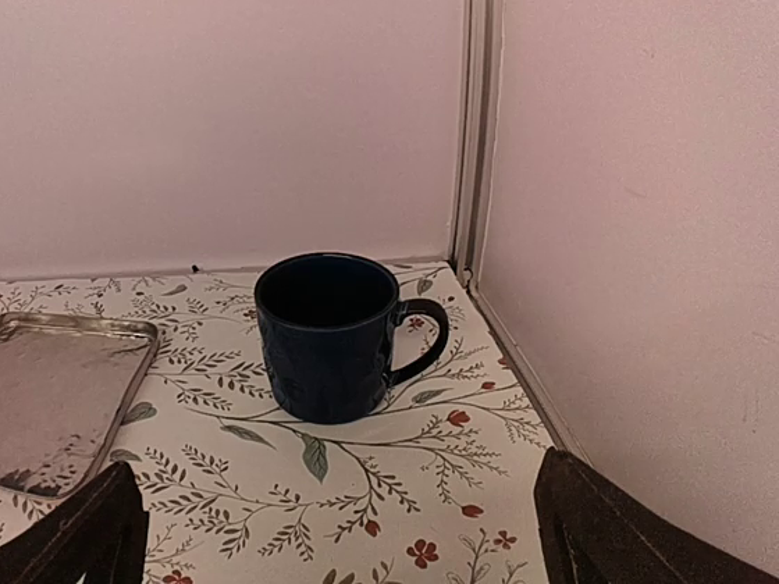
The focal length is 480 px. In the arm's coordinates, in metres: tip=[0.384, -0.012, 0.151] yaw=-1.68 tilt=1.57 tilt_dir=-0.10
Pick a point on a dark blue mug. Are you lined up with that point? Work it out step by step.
Dark blue mug: at (330, 333)
Going straight down, the gripper lands: below the picture
Offset right in the picture ≈ -0.006 m
Offset up in the picture ≈ 0.146 m
Picture right, in the arm's axes = (cos(yaw), sin(yaw)) = (cos(-1.68), sin(-1.68)) = (-0.109, -0.994)
Picture up, in the arm's axes = (-sin(yaw), cos(yaw)) = (0.994, -0.109)
Move = offset right × picture right + offset up × picture up = -0.006 × (-0.109, -0.994) + 0.146 × (0.994, -0.109) = (0.146, -0.010) m
Goal = tip + move = (0.384, -0.012) + (0.146, -0.010) = (0.530, -0.022) m
Length of the move = √(0.146² + (-0.010)²) = 0.146 m
Lined up (within 0.02 m)? 0.146 ≥ 0.02, so no
